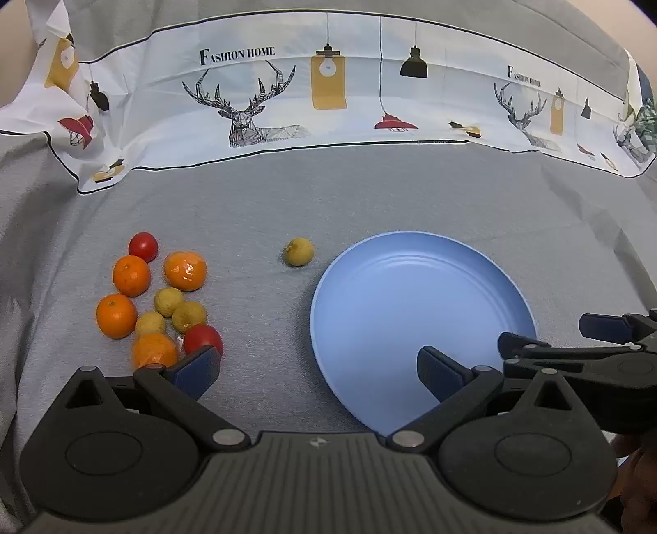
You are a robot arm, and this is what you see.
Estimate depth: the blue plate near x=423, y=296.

The camera is 26.7 centimeters from the blue plate near x=423, y=296.

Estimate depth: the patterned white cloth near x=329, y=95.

The camera is 48.2 centimeters from the patterned white cloth near x=329, y=95.

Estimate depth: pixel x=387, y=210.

The camera is 34.2 centimeters from pixel x=387, y=210.

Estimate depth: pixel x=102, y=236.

The camera is 29.3 centimeters from pixel x=102, y=236.

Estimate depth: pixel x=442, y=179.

The camera is 38.9 centimeters from pixel x=442, y=179.

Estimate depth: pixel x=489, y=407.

The camera is 7.8 centimeters from pixel x=489, y=407.

